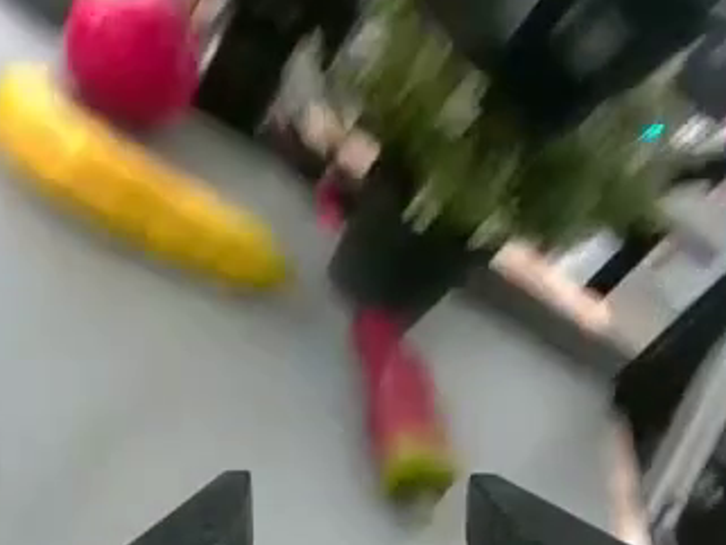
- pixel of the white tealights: Not in view.
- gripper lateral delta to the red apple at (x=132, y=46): Left 102 mm.
